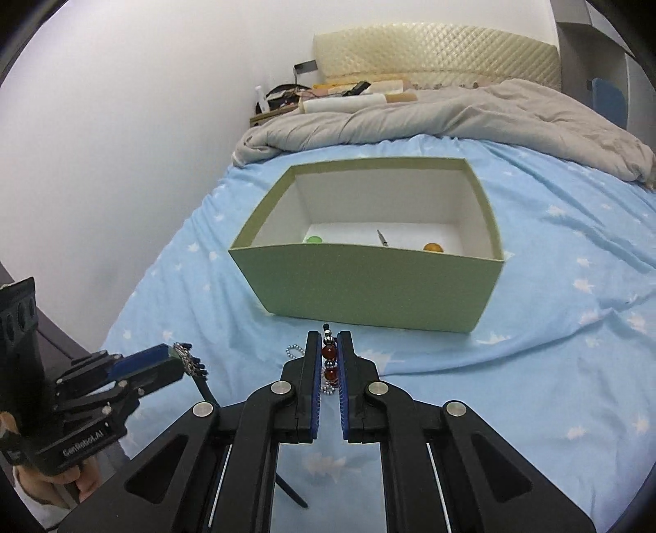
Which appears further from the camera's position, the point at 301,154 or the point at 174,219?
the point at 174,219

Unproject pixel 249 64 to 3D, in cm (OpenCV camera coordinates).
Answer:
(-52.7, -146.0, 124.6)

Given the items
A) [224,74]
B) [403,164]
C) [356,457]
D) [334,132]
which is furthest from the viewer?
[224,74]

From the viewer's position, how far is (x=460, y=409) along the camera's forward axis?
0.06m

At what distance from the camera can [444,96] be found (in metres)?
0.78

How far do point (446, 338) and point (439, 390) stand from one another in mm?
56

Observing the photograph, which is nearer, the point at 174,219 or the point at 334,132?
the point at 334,132

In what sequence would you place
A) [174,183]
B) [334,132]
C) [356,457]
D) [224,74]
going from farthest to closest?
[224,74] > [174,183] > [334,132] > [356,457]

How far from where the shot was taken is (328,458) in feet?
0.57

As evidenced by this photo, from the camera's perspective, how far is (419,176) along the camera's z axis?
290 mm

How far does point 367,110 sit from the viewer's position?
60.8 centimetres

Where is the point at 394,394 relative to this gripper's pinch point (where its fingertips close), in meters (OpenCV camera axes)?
(0.021, 0.003, -0.056)

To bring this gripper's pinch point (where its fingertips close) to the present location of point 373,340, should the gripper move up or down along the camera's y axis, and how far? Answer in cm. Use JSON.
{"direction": "down", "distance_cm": 3.0}

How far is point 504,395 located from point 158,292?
1.736 feet

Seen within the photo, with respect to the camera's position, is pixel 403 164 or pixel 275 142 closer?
pixel 403 164

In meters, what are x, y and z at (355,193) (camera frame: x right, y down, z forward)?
(0.042, -0.112, 0.338)

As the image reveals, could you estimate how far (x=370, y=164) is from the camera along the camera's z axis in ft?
0.98

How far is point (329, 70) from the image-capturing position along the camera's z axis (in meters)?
1.28

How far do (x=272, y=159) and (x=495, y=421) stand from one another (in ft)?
2.57

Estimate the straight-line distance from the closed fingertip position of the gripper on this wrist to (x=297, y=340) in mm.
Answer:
143

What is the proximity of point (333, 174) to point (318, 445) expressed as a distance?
12.49 inches

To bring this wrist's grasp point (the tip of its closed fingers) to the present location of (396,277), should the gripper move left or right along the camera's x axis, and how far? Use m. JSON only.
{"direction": "right", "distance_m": 0.056}

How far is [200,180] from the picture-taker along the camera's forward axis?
112.6 centimetres

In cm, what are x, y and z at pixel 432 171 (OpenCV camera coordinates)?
(13.4, -12.8, 27.8)

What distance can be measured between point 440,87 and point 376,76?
422 millimetres

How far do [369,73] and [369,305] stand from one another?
1.67 metres

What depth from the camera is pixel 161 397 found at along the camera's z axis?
23.8 centimetres
